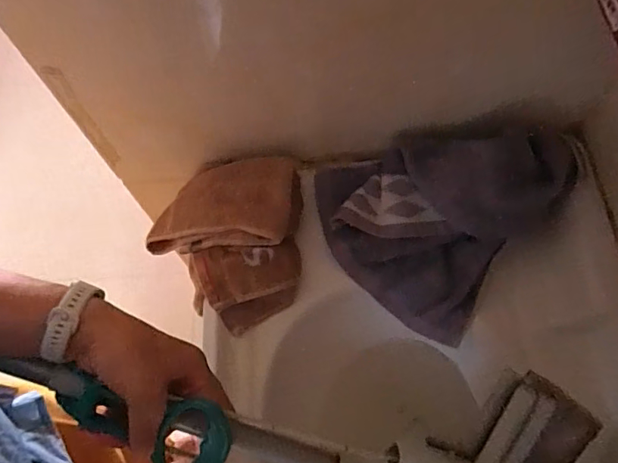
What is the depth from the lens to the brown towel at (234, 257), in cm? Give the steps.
Opposite edges: (235, 160), (235, 335)
Actual span across the line of sight ≈ 21.1 cm
Span in the image = 335 - 160 = 175 px
Focal length ≈ 470 px
Distance = focal length * actual span / span in the image = 470 * 21.1 / 175 = 56.7 cm
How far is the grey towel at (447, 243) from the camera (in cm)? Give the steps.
Opposite edges: (315, 180), (575, 180)
Actual span across the line of sight ≈ 31.0 cm
Span in the image = 575 - 315 = 260 px
Distance = focal length * actual span / span in the image = 470 * 31.0 / 260 = 56.0 cm
